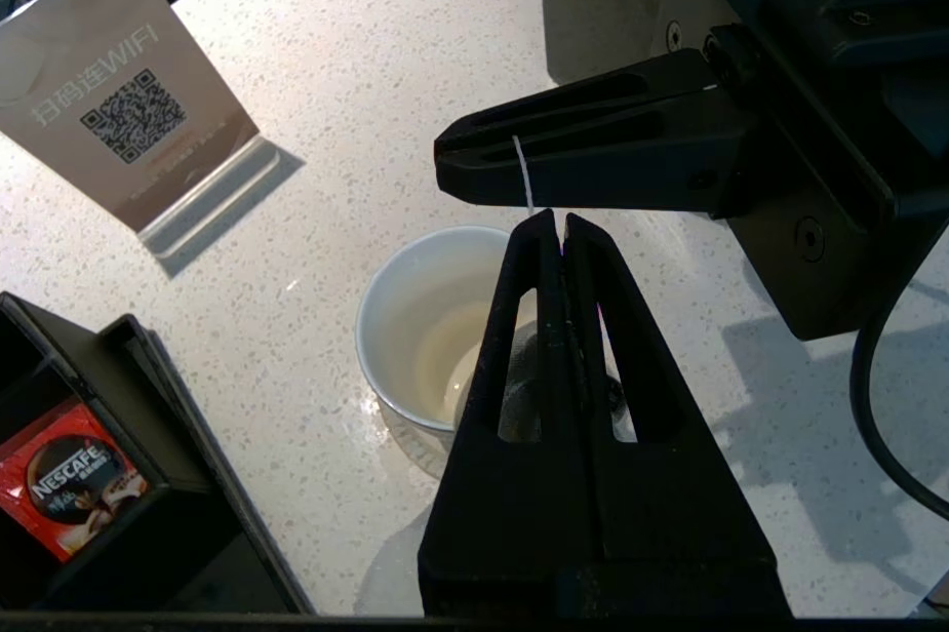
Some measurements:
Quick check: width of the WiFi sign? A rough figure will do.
10 centimeters.

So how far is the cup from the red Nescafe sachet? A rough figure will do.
18 centimeters.

